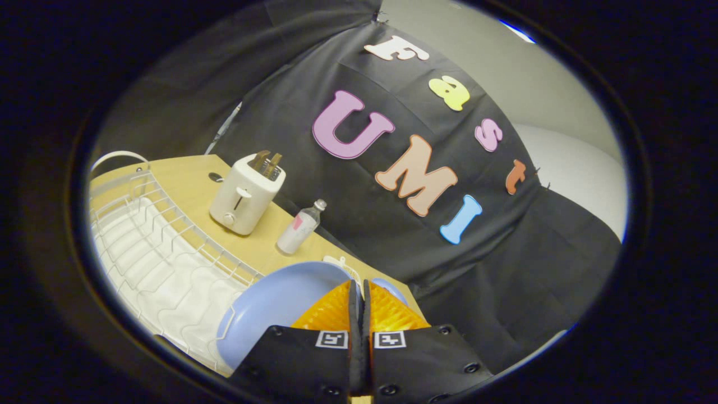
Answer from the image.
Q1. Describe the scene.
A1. A gripper with orange fingers reaches over a light wooden table holding a white dish rack, a white toaster, a clear bottle and a blue rounded object. Behind the table hangs a black cloth with colourful letters on it.

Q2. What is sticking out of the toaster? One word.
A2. Bread

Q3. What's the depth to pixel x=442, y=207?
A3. 0.862 metres

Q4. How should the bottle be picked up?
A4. Grip it gently around the middle of its body and keep it upright.

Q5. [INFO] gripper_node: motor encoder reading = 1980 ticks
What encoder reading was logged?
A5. 1980 ticks

